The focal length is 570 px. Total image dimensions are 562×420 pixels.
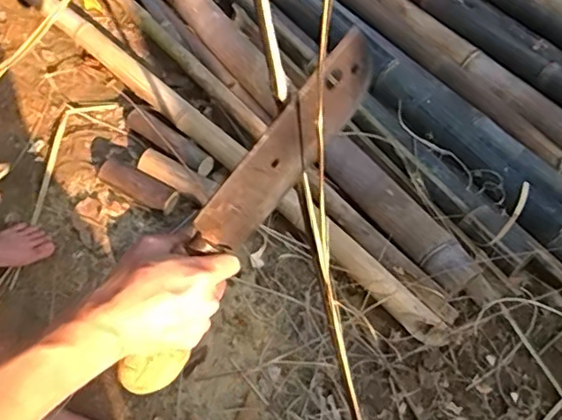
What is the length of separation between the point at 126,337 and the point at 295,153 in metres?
0.212

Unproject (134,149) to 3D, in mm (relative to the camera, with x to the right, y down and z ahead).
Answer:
(-371, -153, 1455)

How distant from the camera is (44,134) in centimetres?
146.4

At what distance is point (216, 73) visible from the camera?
1.563 metres

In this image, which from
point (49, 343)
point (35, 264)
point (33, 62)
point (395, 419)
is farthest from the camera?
point (33, 62)

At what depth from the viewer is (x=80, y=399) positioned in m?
1.155

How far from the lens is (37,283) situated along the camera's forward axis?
4.178 feet

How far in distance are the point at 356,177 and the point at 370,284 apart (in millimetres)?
250

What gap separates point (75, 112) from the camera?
4.914 feet

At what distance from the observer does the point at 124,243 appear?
1.322 metres

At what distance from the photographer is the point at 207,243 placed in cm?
49.8

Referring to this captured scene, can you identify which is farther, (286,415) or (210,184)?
(210,184)

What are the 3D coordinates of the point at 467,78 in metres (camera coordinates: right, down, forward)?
(0.497, -0.351, 1.534)

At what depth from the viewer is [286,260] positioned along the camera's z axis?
130.9cm

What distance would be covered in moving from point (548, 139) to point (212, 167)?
849 millimetres

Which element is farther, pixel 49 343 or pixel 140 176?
pixel 140 176

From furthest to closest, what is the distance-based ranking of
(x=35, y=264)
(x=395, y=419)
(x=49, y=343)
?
1. (x=35, y=264)
2. (x=395, y=419)
3. (x=49, y=343)

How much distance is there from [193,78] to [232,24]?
0.212 metres

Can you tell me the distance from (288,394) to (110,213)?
58.3cm

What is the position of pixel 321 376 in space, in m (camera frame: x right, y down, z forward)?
(0.082, 0.340, 1.172)

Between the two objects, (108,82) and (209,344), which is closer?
(209,344)

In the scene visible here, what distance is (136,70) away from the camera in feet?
4.924

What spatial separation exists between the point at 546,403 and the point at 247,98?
3.243 ft
